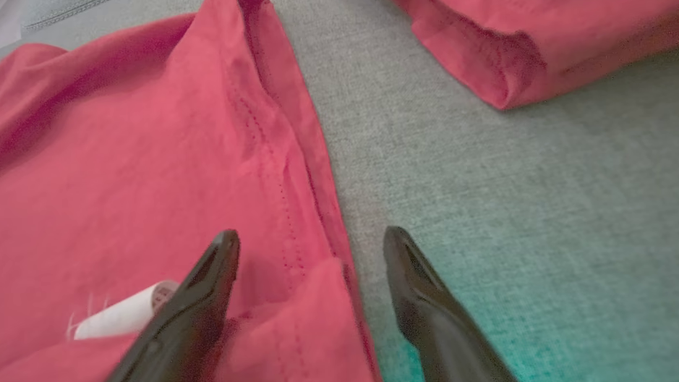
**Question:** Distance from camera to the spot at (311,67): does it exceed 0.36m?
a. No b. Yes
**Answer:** a

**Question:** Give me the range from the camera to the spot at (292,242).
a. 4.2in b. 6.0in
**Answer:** a

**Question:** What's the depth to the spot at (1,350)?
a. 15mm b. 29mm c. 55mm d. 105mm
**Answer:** d

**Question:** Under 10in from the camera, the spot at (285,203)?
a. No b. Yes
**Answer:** b

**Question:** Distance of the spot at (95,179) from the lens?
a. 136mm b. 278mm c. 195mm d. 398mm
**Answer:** a

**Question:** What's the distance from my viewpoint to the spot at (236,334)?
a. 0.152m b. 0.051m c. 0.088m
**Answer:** c

